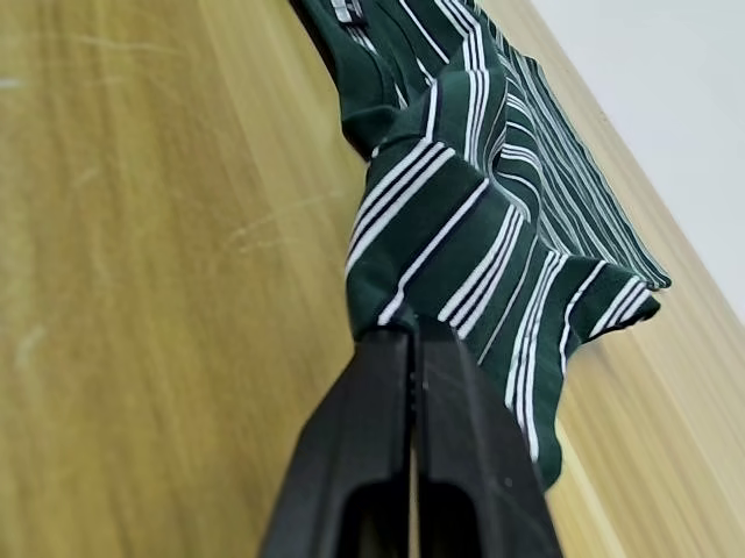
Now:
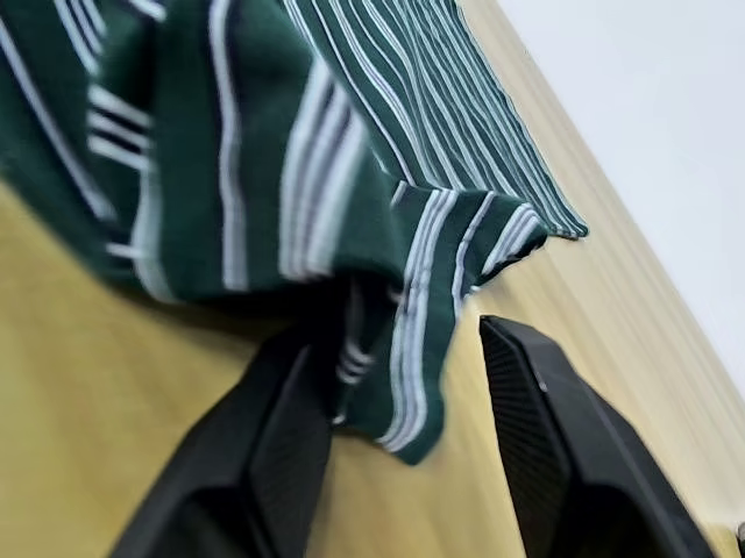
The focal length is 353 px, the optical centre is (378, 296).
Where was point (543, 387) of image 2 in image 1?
on the gripper
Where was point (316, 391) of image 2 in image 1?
on the gripper
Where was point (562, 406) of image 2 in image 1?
on the gripper
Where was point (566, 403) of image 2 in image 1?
on the gripper
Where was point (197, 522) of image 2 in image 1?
on the gripper
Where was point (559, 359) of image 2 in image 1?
on the gripper
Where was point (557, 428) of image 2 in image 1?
on the gripper
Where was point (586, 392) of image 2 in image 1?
on the gripper
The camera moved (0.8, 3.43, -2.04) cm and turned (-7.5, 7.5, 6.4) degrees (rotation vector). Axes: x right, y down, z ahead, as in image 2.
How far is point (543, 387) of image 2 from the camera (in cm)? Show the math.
In image 1: it moves with the camera, so can't triangulate
Depth ≈ 6.3 cm
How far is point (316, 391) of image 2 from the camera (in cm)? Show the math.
In image 1: it moves with the camera, so can't triangulate
Depth ≈ 7.2 cm
